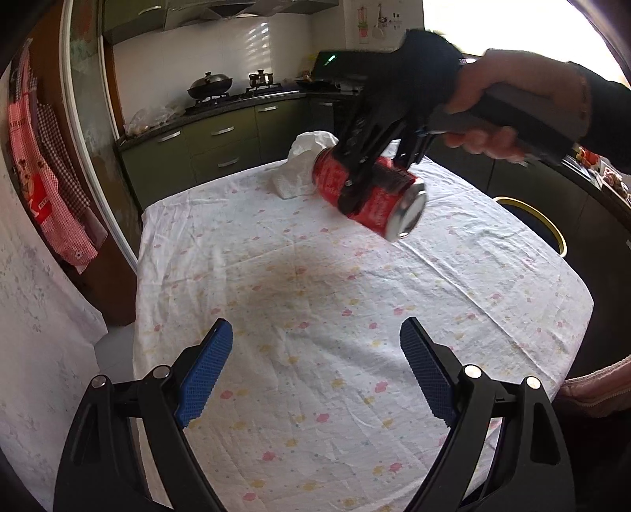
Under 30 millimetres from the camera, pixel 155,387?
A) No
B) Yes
A
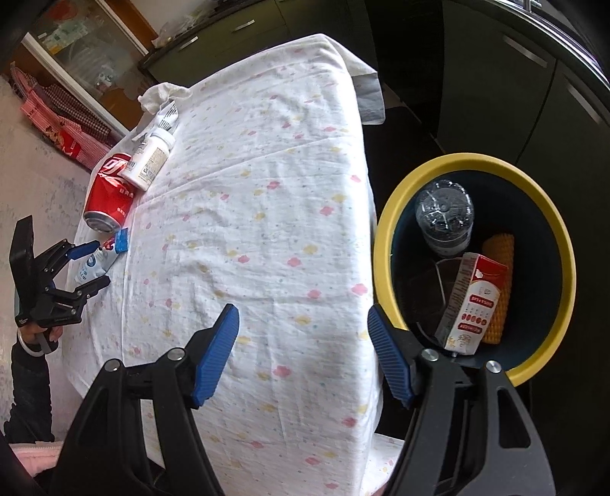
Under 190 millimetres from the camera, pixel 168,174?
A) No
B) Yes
A
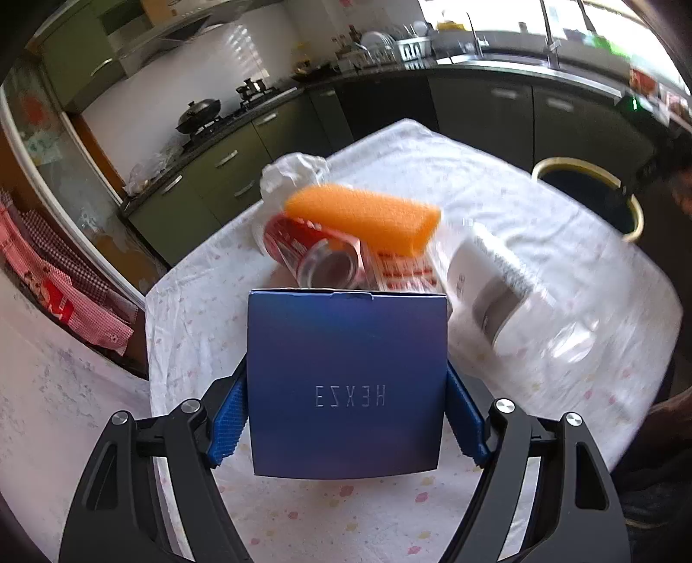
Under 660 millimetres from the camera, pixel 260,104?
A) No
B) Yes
A
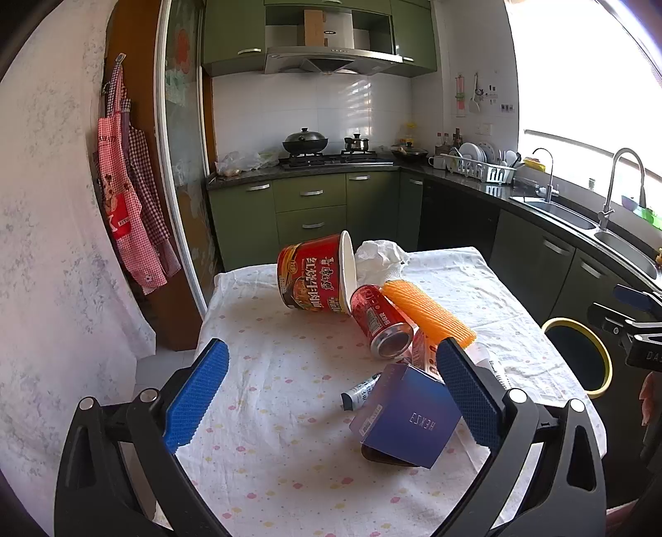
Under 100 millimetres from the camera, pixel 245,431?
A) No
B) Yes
A
